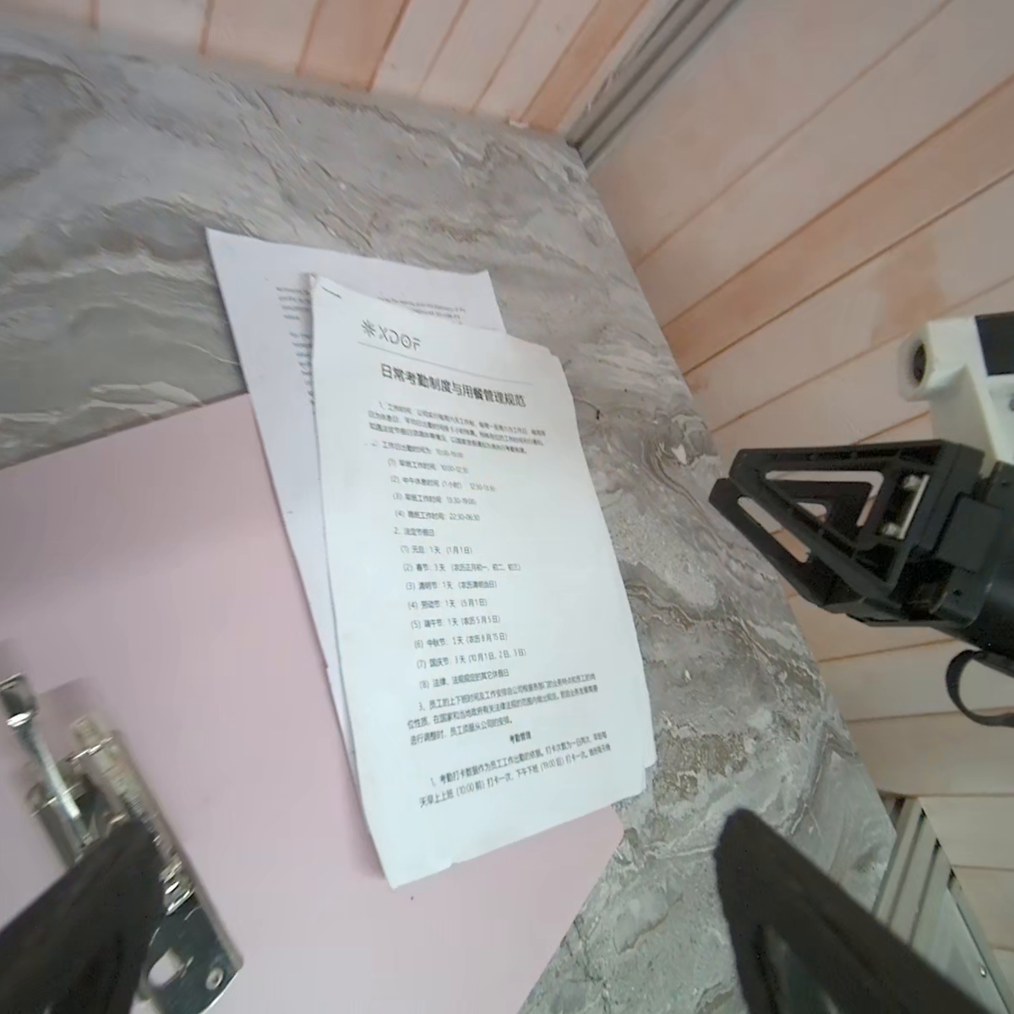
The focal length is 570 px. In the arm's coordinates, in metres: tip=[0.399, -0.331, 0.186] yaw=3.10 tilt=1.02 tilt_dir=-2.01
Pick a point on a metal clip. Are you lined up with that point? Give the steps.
Metal clip: at (89, 793)
Going straight down, the gripper lands at: (201, 829)
Gap right in the image: about -0.042 m
Gap up in the image: about 0.011 m
Image right, in the arm's axes = (cos(yaw), sin(yaw)) = (cos(3.10), sin(3.10)) = (-0.999, 0.042)
Image up, in the arm's axes = (-sin(yaw), cos(yaw)) = (-0.042, -0.999)
Move = gap right * image right + gap up * image up = -0.042 * (-0.999, 0.042) + 0.011 * (-0.042, -0.999) = (0.041, -0.013) m
Target = tip + move = (0.399, -0.331) + (0.041, -0.013) = (0.440, -0.344) m
Distance to move = sqrt(0.041^2 + (-0.013)^2) = 0.043 m
Lined up (within 0.02 m)? 0.043 >= 0.02, so no
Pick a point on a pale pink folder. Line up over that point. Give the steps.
Pale pink folder: at (106, 564)
Going straight down, the gripper lands at: (201, 829)
Gap right in the image: about -0.053 m
Gap up in the image: about 0.091 m
Image right, in the arm's axes = (cos(yaw), sin(yaw)) = (cos(3.10), sin(3.10)) = (-0.999, 0.042)
Image up, in the arm's axes = (-sin(yaw), cos(yaw)) = (-0.042, -0.999)
Move = gap right * image right + gap up * image up = -0.053 * (-0.999, 0.042) + 0.091 * (-0.042, -0.999) = (0.049, -0.093) m
Target = tip + move = (0.399, -0.331) + (0.049, -0.093) = (0.448, -0.424) m
Distance to move = sqrt(0.049^2 + (-0.093)^2) = 0.105 m
Already lined up (within 0.02 m)? 0.105 >= 0.02, so no
